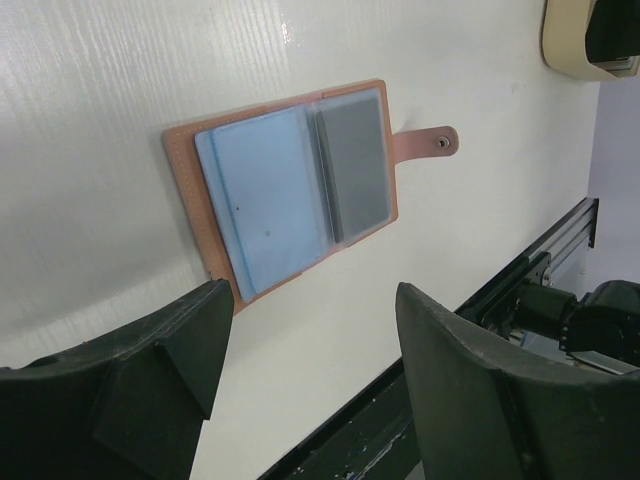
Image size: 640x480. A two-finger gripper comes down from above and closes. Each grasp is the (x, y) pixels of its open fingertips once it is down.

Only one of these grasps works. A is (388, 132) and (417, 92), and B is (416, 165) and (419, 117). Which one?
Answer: B

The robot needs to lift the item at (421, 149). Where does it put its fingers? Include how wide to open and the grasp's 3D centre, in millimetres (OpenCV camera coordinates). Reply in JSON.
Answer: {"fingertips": [[405, 162], [431, 121]], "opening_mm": 41, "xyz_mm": [70, -76, 291]}

